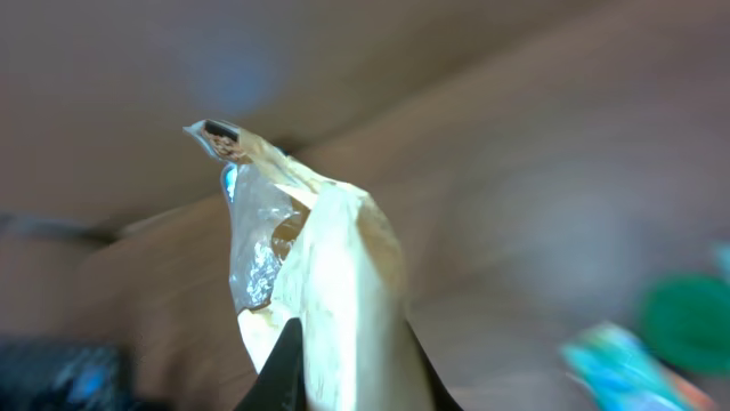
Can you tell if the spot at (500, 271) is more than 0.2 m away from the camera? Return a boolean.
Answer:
true
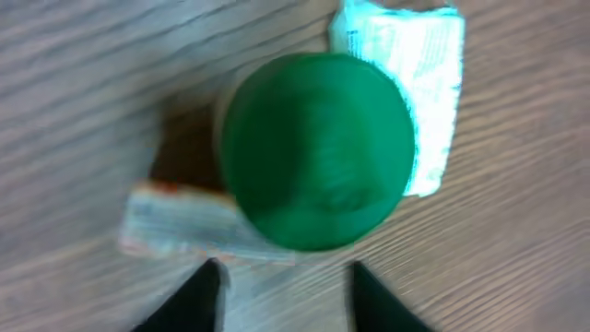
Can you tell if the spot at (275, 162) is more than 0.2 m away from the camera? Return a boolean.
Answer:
false
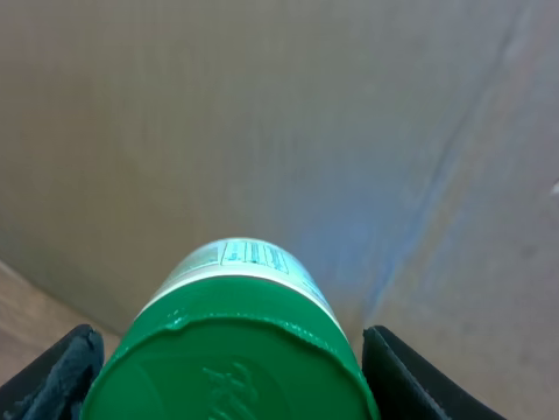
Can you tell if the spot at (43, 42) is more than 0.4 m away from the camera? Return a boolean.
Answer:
false
